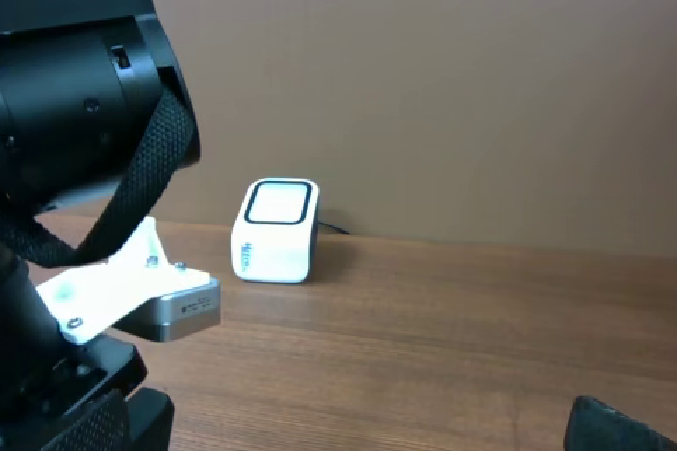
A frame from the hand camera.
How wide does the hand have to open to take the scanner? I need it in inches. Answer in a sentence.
The span of the scanner from edge to edge is 3.8 inches.
